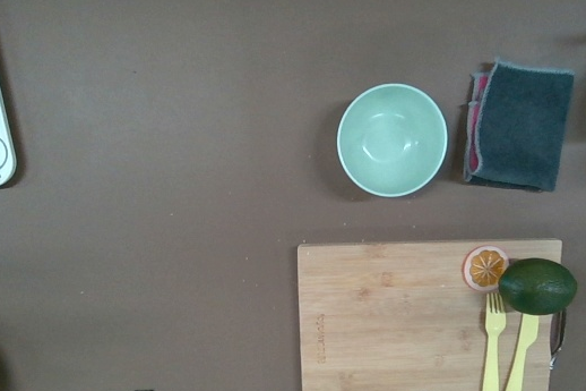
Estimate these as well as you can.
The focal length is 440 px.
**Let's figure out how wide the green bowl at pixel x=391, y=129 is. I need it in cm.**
11.9

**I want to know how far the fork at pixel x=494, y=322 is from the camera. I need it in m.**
0.554

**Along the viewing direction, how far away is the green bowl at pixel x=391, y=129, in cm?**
50.9

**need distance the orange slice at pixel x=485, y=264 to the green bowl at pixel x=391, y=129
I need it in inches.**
8.0

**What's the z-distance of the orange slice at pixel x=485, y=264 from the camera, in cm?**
54.1

